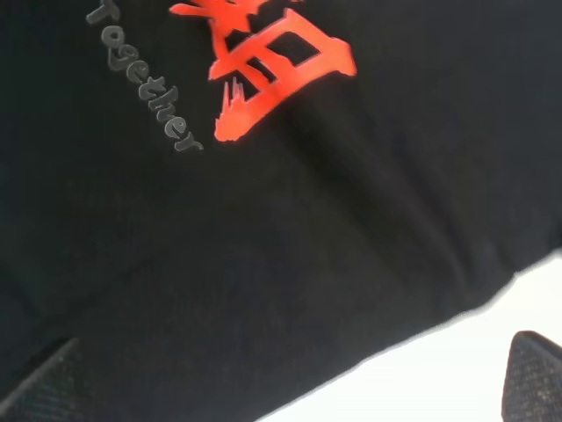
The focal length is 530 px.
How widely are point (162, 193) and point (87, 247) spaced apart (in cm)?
3.9

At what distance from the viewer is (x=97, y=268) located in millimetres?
225

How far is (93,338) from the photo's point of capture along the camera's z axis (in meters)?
0.23

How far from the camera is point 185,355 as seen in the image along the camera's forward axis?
0.752 ft

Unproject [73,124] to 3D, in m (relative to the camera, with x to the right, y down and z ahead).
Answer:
(-0.083, -0.037, 0.216)

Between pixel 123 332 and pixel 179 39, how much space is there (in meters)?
0.12

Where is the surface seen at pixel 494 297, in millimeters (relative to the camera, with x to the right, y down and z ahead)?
(93, 35, 229)

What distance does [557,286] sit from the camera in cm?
22.7

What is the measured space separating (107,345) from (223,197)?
82 mm

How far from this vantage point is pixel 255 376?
23.1cm

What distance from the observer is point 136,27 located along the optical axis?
210 millimetres

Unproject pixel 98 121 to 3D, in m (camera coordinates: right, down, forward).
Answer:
(-0.073, -0.038, 0.216)

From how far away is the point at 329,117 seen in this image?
0.21 m

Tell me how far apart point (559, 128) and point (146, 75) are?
0.548 ft

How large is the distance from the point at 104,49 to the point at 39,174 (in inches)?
2.27

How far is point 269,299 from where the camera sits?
22.7 centimetres

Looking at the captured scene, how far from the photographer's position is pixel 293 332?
228 mm

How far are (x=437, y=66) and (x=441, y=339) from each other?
11.5 centimetres
